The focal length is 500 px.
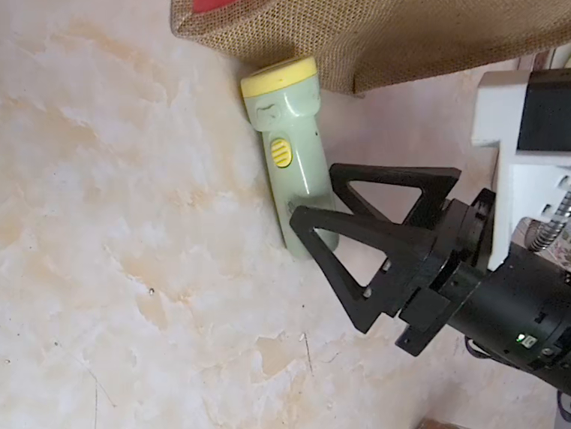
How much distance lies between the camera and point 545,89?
285 mm

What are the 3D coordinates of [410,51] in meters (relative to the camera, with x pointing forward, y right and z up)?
(0.395, 0.075, 0.100)

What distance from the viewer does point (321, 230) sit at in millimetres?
341

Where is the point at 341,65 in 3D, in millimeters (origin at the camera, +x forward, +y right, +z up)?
(400, 33, 97)

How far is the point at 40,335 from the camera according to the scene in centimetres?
23.2

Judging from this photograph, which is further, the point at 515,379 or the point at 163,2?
the point at 515,379

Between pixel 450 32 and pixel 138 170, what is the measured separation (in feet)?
0.686

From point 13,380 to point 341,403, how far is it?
28.1 cm

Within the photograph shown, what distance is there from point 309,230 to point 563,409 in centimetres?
68.3

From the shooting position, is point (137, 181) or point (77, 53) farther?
point (137, 181)

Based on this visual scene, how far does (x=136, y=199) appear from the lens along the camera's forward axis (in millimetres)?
281

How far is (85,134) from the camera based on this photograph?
0.843ft

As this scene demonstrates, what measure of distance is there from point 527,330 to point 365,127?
0.190 meters

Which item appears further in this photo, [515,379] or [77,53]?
[515,379]

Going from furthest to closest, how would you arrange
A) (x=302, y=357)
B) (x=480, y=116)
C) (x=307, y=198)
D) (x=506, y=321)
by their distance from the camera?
(x=302, y=357) → (x=307, y=198) → (x=506, y=321) → (x=480, y=116)

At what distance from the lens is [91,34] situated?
0.262 meters

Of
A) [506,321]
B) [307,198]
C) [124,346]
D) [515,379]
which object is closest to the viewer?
[124,346]

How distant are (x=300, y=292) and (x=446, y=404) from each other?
0.834 feet

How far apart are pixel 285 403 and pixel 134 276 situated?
0.163 m

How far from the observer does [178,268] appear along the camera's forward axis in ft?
0.996

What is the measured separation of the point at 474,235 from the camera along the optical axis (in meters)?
0.331

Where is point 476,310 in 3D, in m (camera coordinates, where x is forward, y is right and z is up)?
(0.332, 0.102, -0.054)

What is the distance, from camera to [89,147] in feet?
0.848
